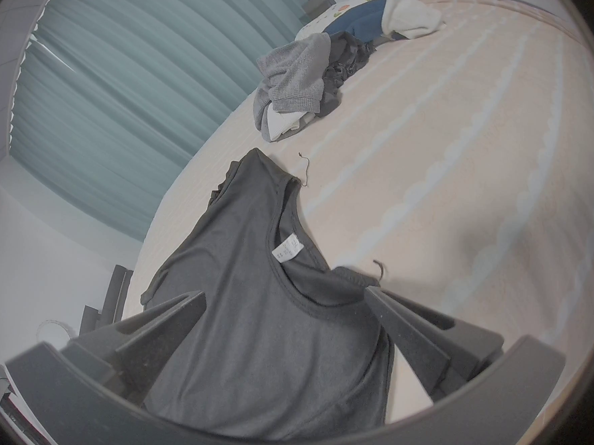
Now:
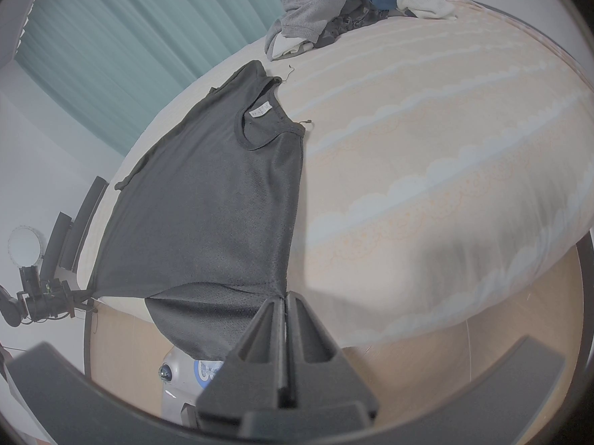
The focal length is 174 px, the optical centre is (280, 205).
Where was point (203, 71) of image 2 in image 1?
[195, 146]
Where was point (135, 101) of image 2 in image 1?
[137, 187]
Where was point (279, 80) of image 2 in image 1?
[297, 182]
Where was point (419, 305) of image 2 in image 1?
out of view
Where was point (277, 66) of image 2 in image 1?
[283, 152]
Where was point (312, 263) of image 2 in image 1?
out of view
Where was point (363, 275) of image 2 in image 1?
out of view
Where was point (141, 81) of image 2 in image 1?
[138, 167]
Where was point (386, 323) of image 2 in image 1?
out of view
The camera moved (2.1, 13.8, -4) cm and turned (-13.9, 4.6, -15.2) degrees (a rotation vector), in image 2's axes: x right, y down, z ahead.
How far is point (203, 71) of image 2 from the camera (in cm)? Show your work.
Same point in image 1: (195, 146)
Lens distortion: too large to triangulate
Depth by eye: about 122.6 cm
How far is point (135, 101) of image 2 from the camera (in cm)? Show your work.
Same point in image 1: (137, 187)
Lens distortion: too large to triangulate
Depth by eye: about 133.2 cm
